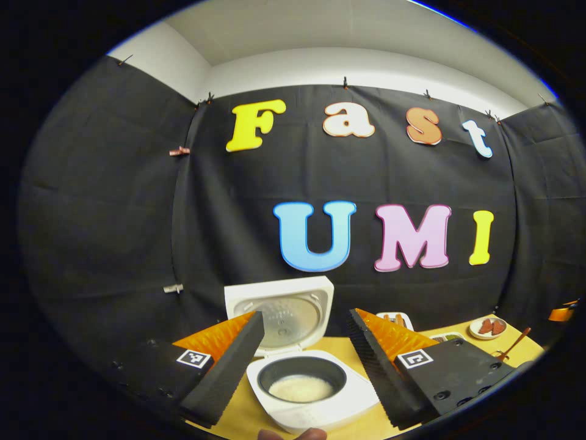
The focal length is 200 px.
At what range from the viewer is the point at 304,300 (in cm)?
39.7

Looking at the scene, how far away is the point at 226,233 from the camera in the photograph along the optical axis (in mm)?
839

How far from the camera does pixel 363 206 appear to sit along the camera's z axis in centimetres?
73.3

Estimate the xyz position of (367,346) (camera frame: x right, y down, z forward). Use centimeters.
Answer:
(4.2, 8.3, 8.5)

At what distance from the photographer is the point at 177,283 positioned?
79.9 cm

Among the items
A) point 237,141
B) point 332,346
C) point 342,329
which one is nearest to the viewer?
point 332,346

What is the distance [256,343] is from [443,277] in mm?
854

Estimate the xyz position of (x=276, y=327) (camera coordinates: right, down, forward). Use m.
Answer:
(-0.041, 0.283, 0.388)

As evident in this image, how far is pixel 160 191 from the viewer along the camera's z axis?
762mm

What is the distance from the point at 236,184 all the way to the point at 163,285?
2.117 feet

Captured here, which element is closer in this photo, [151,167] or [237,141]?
[151,167]

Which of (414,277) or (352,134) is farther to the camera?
(352,134)

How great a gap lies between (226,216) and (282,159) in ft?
1.25

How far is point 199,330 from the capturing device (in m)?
0.78

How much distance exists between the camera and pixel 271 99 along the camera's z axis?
0.86 metres

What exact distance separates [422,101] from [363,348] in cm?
116.1

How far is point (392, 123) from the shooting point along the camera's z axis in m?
0.71

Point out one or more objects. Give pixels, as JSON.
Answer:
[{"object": "cooker", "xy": [311, 391]}]
